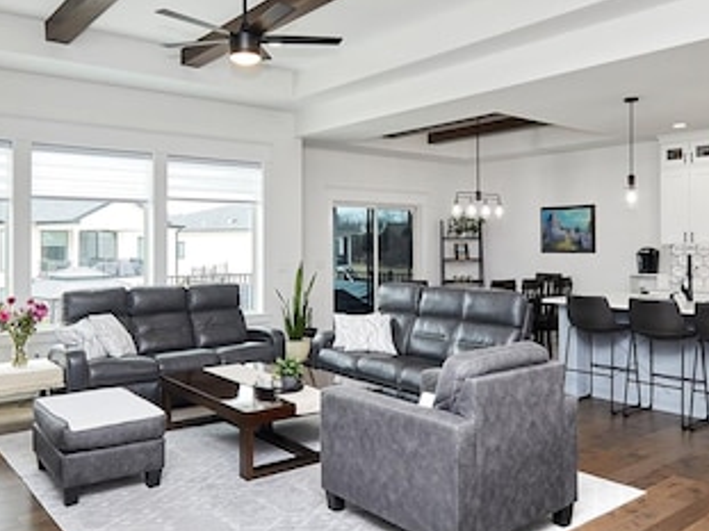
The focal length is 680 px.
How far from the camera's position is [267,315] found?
790cm

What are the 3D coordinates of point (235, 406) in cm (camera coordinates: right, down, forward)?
(-75, 89, 430)

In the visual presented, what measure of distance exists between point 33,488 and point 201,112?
4414 mm

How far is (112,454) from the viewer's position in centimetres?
386

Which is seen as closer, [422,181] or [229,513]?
[229,513]

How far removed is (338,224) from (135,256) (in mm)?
3301

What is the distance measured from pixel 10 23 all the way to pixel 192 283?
3126mm

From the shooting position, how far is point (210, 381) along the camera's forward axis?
5023 mm

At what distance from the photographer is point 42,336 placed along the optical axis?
20.6ft

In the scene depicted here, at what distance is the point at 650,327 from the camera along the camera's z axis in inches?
212

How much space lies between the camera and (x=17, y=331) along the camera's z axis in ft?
17.2

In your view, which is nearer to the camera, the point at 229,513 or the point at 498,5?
the point at 229,513

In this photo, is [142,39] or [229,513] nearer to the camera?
[229,513]

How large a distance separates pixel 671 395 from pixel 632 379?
334mm

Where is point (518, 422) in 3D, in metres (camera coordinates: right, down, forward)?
(0.77, 0.73, 3.22)

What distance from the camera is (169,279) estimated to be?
725 centimetres

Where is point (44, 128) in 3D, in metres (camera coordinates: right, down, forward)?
(-2.92, -1.29, 6.26)

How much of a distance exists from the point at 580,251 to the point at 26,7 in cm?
750

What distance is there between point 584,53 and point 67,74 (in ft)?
15.0

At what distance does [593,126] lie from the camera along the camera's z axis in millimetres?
7487

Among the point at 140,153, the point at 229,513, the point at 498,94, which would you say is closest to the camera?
the point at 229,513

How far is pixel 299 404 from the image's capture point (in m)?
4.47

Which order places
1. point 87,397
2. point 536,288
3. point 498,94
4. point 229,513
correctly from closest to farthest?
1. point 229,513
2. point 87,397
3. point 498,94
4. point 536,288
